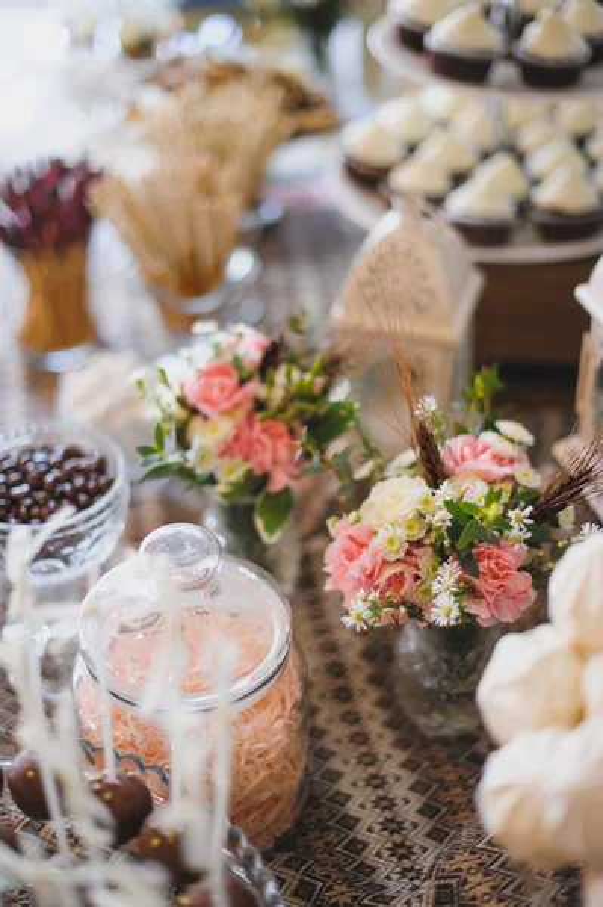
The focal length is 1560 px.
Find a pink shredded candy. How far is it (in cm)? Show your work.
Position in the image: (251, 727)
Edge pixels: (112, 643), (303, 779)
Size in the image = √((303 − 112)² + (779 − 643)²) = 234 px
Physical size ≈ 13.3 cm
Distance = focal length × physical size ÷ size in the image = 1560 × 13.3 ÷ 234 = 88.7 cm
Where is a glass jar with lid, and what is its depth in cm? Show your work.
Position in the image: (201, 622)
Edge pixels: (129, 561), (295, 818)
Size in the image = √((295 − 129)² + (818 − 561)²) = 306 px
Physical size ≈ 17.4 cm
Distance = focal length × physical size ÷ size in the image = 1560 × 17.4 ÷ 306 = 88.7 cm
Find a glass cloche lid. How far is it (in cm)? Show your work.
Position in the image: (200, 623)
Edge pixels: (82, 616), (290, 620)
Size in the image = √((290 − 82)² + (620 − 616)²) = 208 px
Physical size ≈ 11.8 cm
Distance = focal length × physical size ÷ size in the image = 1560 × 11.8 ÷ 208 = 88.5 cm
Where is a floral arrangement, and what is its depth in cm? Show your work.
Position in the image: (245, 417)
Edge pixels: (138, 449), (355, 404)
Size in the image = √((355 − 138)² + (449 − 404)²) = 222 px
Physical size ≈ 14.7 cm
Distance = focal length × physical size ÷ size in the image = 1560 × 14.7 ÷ 222 = 103.3 cm
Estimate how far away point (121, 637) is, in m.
0.880
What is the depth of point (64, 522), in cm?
98.2
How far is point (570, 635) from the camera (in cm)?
74.5
